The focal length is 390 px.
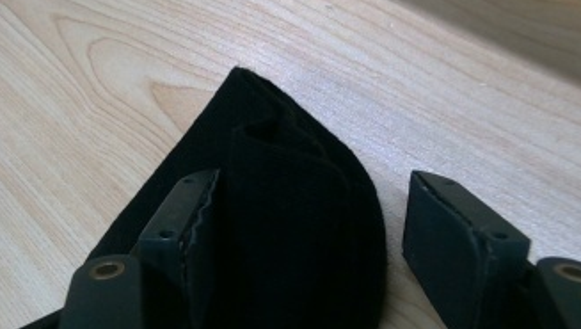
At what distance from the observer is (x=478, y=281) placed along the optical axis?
71mm

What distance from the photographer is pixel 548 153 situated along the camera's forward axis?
0.114 m

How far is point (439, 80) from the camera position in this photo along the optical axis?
0.127m

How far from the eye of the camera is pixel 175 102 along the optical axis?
154 millimetres

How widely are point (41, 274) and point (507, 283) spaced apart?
0.547 ft

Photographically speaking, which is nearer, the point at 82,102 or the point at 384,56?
the point at 384,56

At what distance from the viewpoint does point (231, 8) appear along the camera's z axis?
0.511 feet

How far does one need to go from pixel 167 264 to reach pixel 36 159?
137 mm

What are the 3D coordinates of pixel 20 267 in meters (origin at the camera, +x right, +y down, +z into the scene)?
(-0.115, 0.044, 0.158)

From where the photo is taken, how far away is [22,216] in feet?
0.536

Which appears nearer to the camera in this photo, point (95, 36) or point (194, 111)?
point (194, 111)

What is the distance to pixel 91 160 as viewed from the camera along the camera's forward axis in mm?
159

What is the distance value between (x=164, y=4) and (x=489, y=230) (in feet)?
0.506

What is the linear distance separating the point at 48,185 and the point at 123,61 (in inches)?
2.48

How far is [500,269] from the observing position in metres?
0.070

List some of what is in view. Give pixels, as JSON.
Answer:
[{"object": "pouch", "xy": [295, 281]}]

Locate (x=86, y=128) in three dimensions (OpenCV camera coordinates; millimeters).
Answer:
(-88, -15, 164)

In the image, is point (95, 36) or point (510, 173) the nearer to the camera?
point (510, 173)
